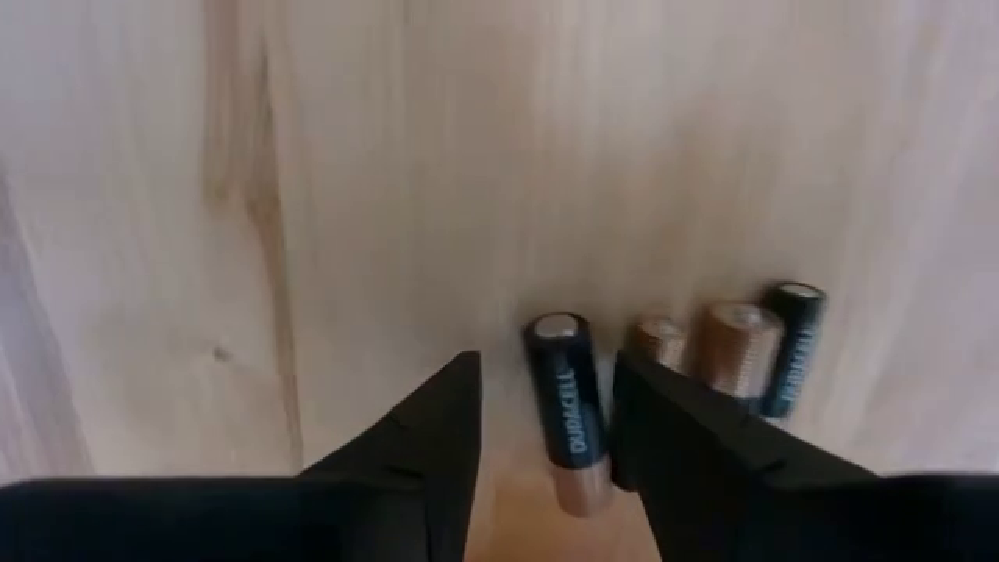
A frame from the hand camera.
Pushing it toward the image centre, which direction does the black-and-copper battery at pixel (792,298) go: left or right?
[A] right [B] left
B
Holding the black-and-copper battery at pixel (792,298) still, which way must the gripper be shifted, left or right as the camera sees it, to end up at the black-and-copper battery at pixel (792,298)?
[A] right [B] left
A
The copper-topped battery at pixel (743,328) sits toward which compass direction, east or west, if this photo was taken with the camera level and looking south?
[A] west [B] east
A
